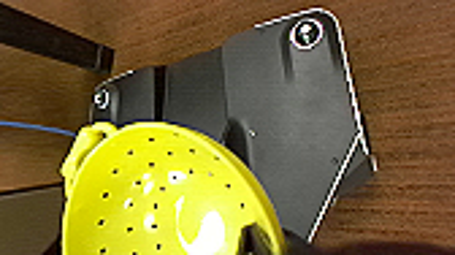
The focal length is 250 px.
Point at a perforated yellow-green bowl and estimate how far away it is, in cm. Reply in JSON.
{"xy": [166, 196], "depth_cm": 15.5}
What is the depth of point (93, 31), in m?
1.003
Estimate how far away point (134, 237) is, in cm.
14.6
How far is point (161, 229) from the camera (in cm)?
14.9
